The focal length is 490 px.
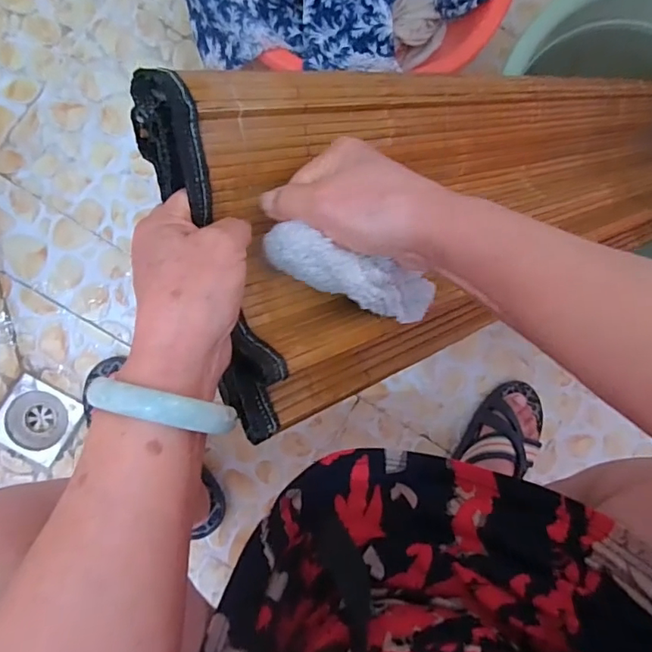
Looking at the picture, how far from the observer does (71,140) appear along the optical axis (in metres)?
0.624

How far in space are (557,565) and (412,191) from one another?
28.7 cm

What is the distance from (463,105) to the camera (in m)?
0.427

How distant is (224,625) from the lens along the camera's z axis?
1.122 feet

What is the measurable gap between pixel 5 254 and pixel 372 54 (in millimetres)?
534

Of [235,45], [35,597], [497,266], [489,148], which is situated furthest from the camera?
[235,45]

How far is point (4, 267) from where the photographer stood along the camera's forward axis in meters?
0.627

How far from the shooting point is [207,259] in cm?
25.2

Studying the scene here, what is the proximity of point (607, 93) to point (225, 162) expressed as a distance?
50.5 centimetres

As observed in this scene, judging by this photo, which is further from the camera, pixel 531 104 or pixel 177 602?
pixel 531 104

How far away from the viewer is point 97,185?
2.070 feet

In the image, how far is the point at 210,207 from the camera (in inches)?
11.72

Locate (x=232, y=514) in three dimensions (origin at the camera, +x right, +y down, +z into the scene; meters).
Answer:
(-0.133, 0.262, 0.692)

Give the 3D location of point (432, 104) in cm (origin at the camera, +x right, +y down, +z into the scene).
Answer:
(8.7, -18.4, 39.9)

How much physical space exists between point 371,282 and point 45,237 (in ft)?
1.735

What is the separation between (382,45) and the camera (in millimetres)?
592

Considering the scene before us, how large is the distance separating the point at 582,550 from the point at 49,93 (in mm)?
753

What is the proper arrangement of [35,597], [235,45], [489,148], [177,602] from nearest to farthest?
[35,597], [177,602], [489,148], [235,45]

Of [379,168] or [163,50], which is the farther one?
[163,50]

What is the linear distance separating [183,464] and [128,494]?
28 millimetres

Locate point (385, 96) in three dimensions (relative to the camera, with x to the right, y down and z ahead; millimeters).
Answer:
(44, -175, 365)

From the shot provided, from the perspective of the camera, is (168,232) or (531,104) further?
(531,104)

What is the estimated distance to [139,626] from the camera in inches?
8.17
